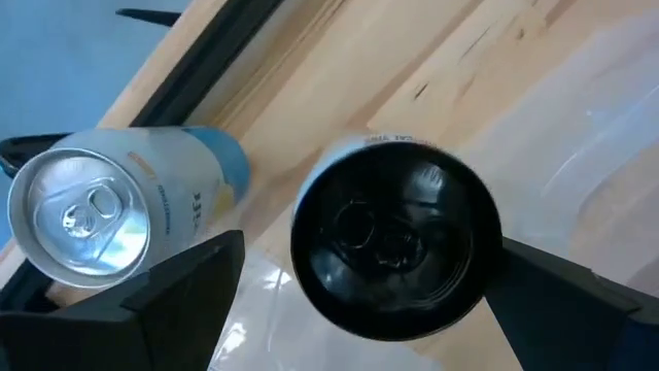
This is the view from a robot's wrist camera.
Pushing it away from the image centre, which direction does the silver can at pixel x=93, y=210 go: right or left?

left

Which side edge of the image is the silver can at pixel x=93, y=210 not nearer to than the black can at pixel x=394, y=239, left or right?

right

